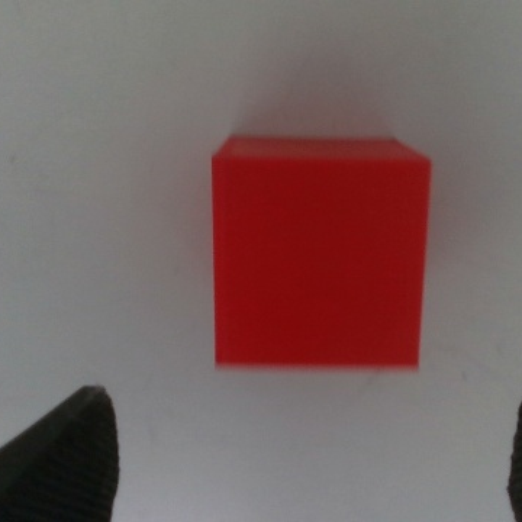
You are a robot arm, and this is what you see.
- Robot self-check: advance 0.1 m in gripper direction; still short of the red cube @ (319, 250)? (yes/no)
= No
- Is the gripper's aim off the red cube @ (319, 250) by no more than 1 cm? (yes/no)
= No
